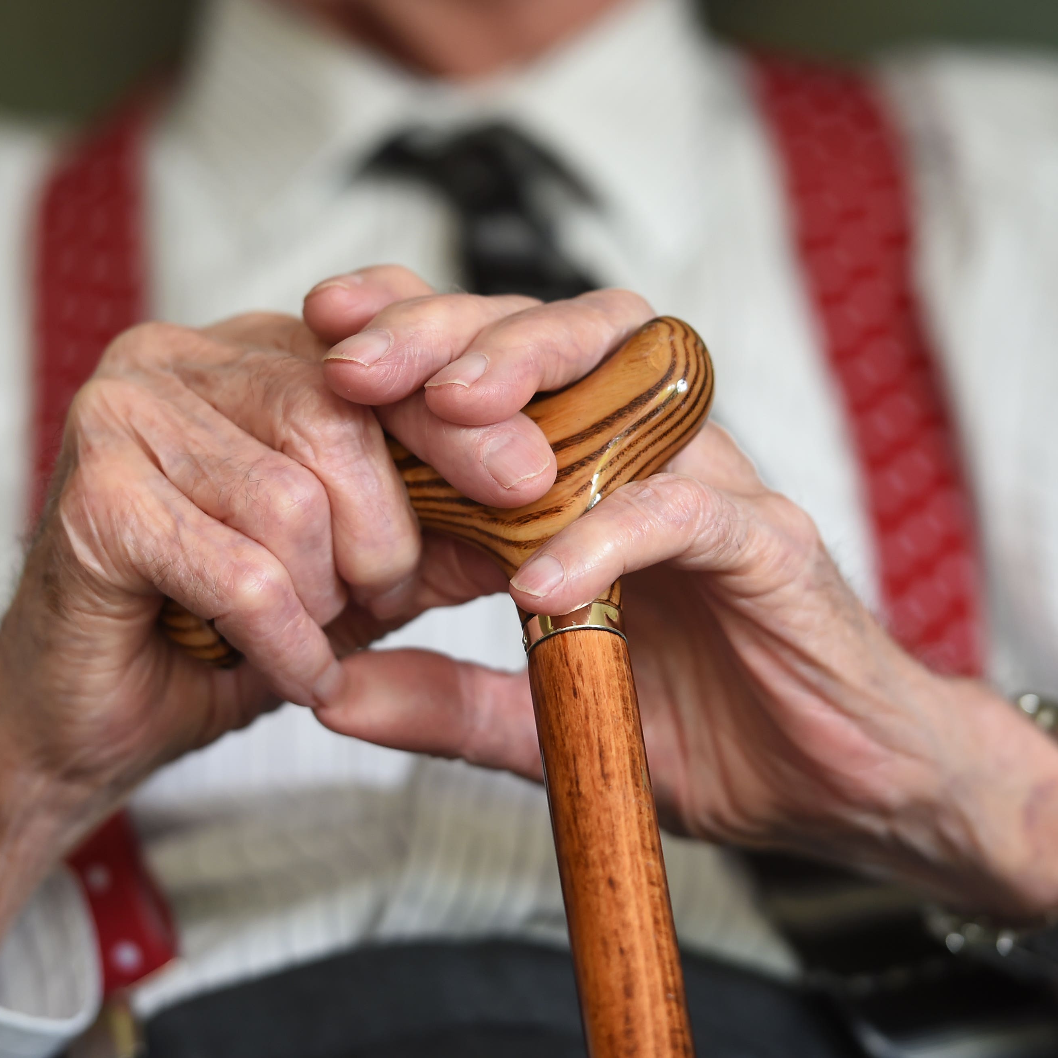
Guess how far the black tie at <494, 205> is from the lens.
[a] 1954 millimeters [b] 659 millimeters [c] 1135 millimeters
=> [b]
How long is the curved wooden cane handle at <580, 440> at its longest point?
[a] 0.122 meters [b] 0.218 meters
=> [a]
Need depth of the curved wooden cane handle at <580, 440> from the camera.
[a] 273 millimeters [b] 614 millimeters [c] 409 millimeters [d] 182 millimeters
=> [c]
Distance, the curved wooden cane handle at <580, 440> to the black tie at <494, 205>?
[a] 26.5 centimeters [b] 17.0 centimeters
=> [a]
